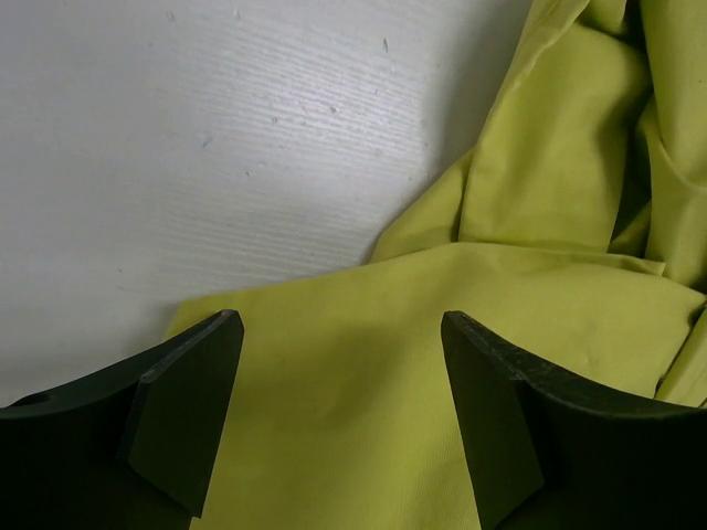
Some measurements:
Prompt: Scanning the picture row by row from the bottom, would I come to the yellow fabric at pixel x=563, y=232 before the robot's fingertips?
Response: No

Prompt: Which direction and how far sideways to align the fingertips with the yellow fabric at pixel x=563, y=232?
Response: Right: 4.5 inches

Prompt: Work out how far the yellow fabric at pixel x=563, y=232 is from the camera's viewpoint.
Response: 8.9 inches

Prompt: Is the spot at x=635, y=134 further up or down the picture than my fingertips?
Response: Up

